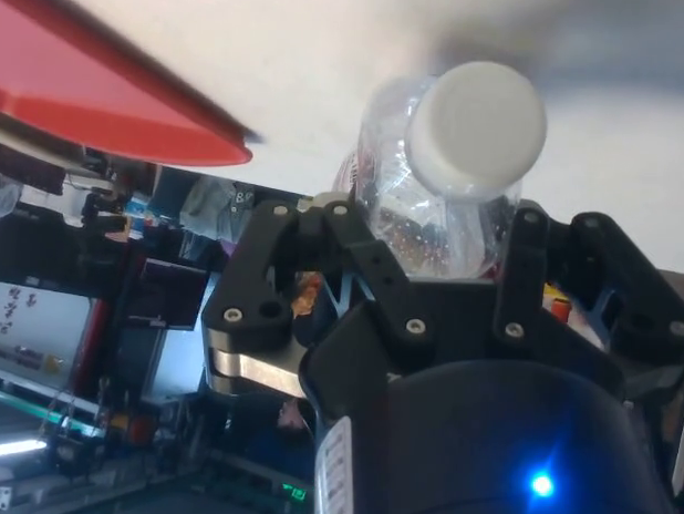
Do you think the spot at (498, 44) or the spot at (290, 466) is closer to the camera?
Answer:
the spot at (498, 44)
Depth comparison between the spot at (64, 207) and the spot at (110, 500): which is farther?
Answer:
the spot at (110, 500)
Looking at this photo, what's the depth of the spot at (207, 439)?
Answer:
15.5 ft
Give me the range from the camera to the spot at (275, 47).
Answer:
1.0 ft
